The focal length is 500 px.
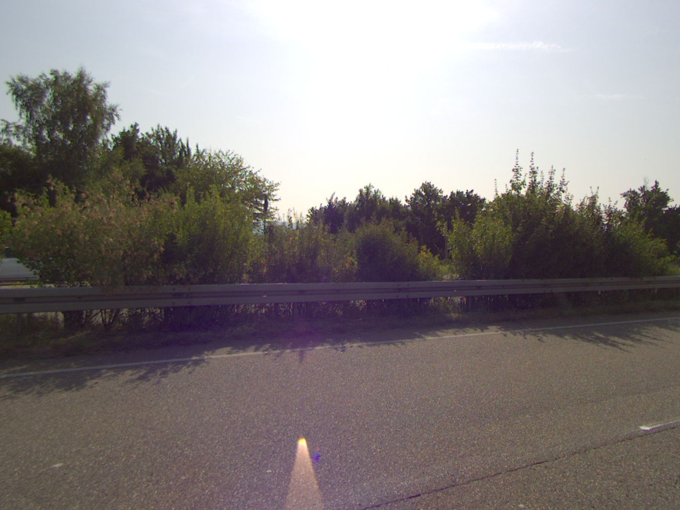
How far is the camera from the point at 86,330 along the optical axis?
6.98 meters

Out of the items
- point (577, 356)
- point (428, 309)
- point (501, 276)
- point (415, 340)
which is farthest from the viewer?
point (501, 276)

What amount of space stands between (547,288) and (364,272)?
15.6 feet

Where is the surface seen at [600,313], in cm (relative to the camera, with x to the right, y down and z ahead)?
(560, 120, 1085)

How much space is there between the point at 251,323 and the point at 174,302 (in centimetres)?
132

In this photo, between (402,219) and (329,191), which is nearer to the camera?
(402,219)

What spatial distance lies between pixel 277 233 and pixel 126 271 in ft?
8.73

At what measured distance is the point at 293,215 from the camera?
28.5ft

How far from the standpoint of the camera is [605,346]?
7485 mm

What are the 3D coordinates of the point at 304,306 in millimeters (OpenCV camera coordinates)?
(-627, 863, 8600)

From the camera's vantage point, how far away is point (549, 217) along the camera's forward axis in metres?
11.7

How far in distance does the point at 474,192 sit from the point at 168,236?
51302 mm

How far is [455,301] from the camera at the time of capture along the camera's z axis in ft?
35.3

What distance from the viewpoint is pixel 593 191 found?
1270 cm

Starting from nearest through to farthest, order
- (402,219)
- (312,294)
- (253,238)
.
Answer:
(312,294) < (253,238) < (402,219)

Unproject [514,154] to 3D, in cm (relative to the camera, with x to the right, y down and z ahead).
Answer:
(420, -233, 1202)

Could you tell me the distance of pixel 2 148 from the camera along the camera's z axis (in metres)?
26.5

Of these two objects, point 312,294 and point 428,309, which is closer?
point 312,294

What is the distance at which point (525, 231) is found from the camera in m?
11.5

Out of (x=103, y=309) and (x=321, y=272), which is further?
(x=321, y=272)

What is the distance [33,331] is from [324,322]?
4184 mm

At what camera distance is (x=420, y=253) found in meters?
10.1

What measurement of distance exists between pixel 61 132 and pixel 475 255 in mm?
25312
